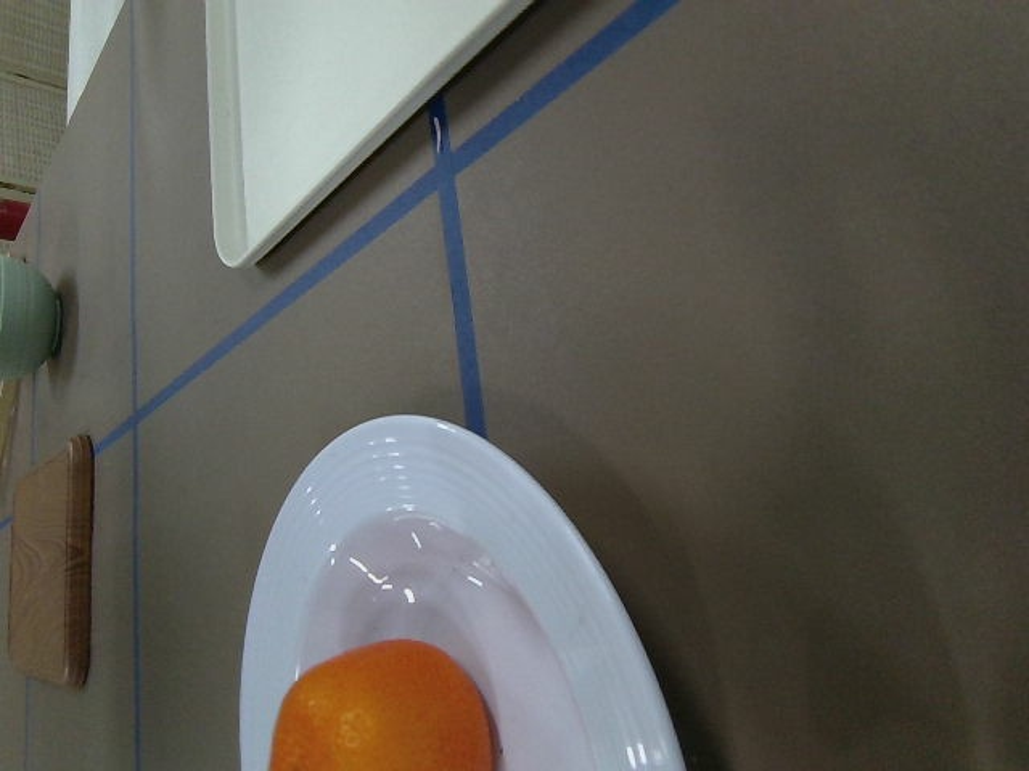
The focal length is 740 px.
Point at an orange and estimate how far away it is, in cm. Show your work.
Position in the image: (391, 705)
Edge pixels: (282, 705), (483, 705)
Size in pixels = 483 - 282 = 201 px
Actual size: about 5.9 cm
Distance from the camera = focal length * actual size / size in pixels = 740 * 5.9 / 201 = 21.7 cm
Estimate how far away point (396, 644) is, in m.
0.240
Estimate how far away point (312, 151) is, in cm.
36.0
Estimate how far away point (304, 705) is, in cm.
21.3
